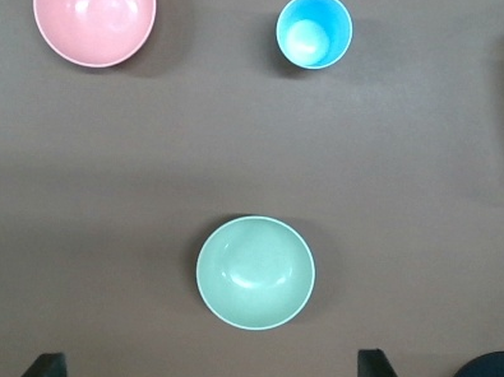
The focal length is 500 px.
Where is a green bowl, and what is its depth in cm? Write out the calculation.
Location: (257, 264)
Edge pixels: (197, 272), (314, 272)
Apparent size = 314 - 197 = 117 px
Real size ~ 13.8 cm
Distance = focal length * real size / apparent size = 500 * 13.8 / 117 = 59.0 cm
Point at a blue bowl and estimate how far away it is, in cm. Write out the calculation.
Location: (313, 29)
Edge pixels: (276, 30), (351, 30)
Apparent size = 351 - 276 = 75 px
Real size ~ 8.1 cm
Distance = focal length * real size / apparent size = 500 * 8.1 / 75 = 54.0 cm
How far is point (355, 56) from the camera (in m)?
0.579
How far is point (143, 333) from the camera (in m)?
0.630
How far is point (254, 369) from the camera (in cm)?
63.0
